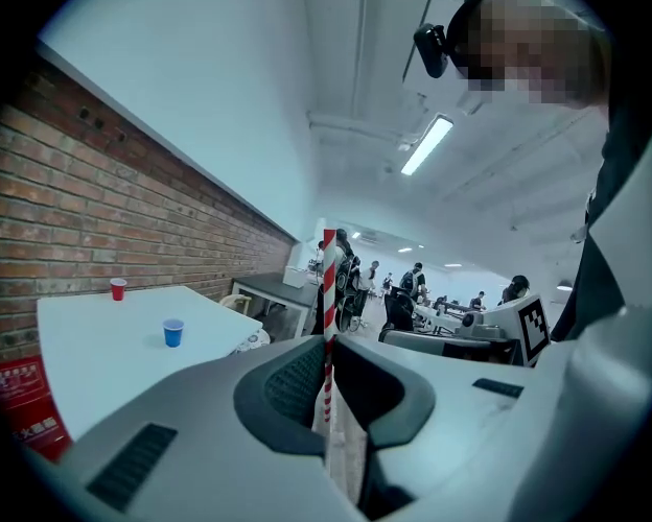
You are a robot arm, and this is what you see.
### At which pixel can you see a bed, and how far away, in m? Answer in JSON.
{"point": null, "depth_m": null}

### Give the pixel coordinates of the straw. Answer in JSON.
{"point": [329, 297]}

